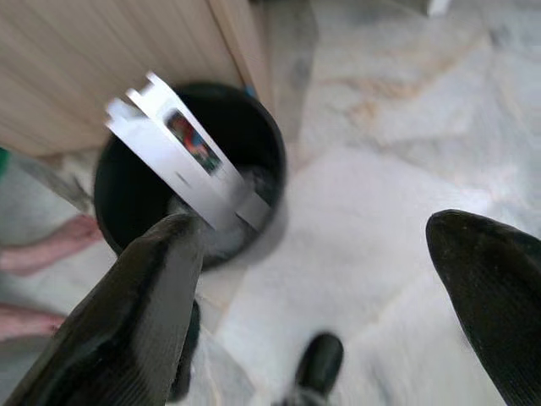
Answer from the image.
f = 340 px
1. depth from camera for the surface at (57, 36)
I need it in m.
0.474m
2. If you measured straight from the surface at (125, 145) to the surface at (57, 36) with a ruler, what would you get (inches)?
6.7in
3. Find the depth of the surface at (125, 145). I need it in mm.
564mm
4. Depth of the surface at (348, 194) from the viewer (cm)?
70.4cm
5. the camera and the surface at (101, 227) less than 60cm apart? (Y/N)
Y
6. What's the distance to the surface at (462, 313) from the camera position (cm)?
8.6cm
